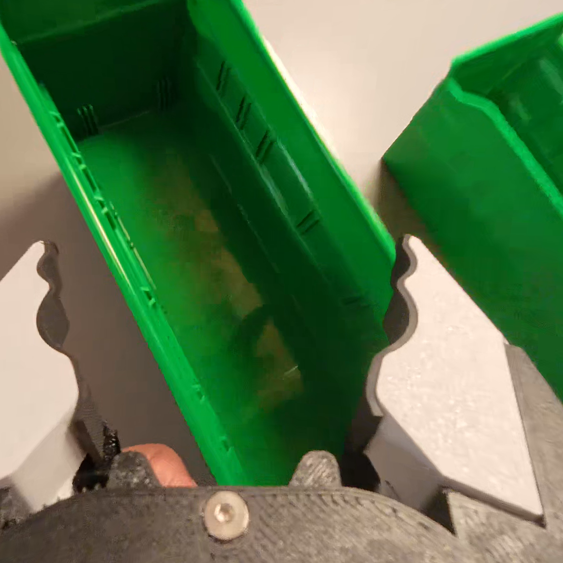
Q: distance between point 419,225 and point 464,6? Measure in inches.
Around 9.6 in
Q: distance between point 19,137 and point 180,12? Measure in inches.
Around 5.9 in
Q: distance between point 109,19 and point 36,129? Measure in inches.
Around 4.6 in
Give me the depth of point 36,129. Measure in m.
Around 0.242 m
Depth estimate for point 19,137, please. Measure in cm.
Around 23.7 cm
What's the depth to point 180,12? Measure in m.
Around 0.194 m
